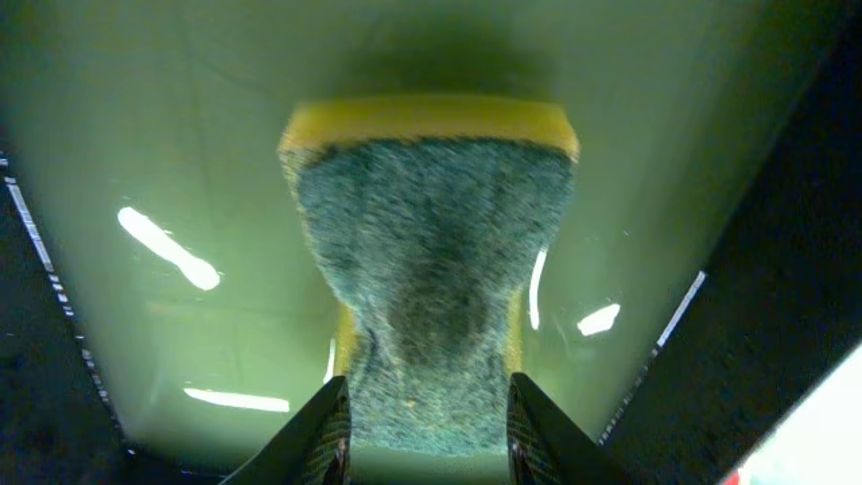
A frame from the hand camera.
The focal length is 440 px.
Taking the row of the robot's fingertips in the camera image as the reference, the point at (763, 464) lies below it.
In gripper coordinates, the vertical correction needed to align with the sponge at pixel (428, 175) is 0.048 m up.
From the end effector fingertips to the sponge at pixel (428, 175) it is 0.048 m.
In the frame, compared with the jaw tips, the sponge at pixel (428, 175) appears higher.
